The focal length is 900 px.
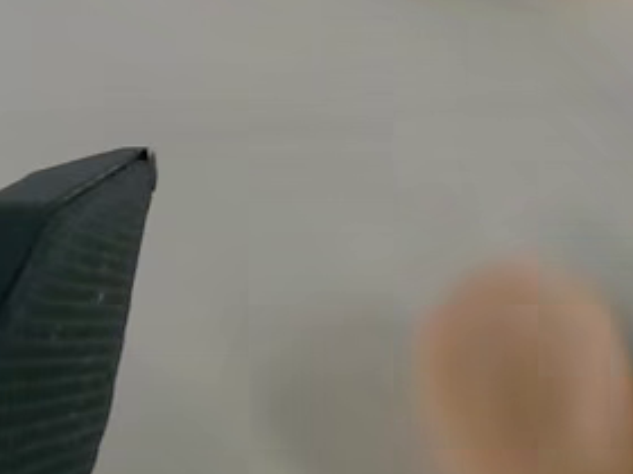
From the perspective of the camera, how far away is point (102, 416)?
8.8 centimetres

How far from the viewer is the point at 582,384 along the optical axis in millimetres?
142

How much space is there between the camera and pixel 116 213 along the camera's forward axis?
9.2cm

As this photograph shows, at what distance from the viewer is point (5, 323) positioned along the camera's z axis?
67 millimetres

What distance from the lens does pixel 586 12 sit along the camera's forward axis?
295mm

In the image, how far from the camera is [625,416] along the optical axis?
13.9 cm

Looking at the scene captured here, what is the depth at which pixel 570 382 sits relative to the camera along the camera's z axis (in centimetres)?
14.3

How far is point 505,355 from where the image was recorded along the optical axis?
151 mm
